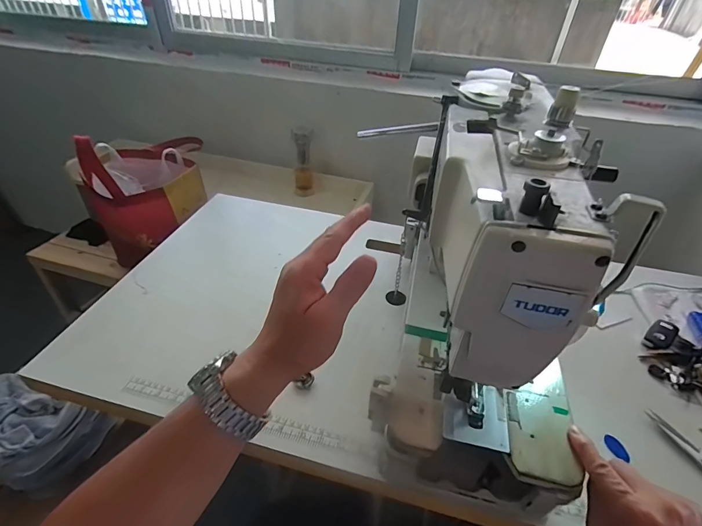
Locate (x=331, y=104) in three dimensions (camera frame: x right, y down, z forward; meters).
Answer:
(-0.058, -0.476, 1.102)

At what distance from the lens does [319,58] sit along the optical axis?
3.752 ft

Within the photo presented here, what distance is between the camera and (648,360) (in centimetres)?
56.7

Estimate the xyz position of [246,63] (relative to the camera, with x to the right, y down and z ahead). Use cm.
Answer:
(-35.5, -67.4, 124.0)

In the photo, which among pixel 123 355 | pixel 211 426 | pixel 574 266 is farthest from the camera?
pixel 123 355

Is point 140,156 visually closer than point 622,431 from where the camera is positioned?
No

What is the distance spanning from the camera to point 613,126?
93.1cm

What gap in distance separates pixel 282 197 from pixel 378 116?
397mm

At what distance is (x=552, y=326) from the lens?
0.828 feet

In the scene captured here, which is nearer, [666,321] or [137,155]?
[666,321]

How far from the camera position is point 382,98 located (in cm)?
107.1

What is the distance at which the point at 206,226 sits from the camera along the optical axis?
33.38 inches

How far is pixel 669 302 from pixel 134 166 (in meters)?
1.300

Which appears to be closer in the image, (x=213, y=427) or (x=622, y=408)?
(x=213, y=427)

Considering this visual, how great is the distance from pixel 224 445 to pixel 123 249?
34.55 inches

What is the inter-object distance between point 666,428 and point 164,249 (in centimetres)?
87.8

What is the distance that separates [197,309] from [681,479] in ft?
2.900

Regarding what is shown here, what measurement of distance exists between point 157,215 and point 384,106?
0.704 metres

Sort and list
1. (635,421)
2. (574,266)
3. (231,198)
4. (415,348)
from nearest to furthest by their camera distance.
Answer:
1. (574,266)
2. (415,348)
3. (635,421)
4. (231,198)

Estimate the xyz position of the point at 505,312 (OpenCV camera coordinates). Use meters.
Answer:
(0.107, 0.034, 0.255)

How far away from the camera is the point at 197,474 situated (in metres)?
0.274

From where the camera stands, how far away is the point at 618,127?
36.46 inches

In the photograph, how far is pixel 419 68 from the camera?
108.0cm
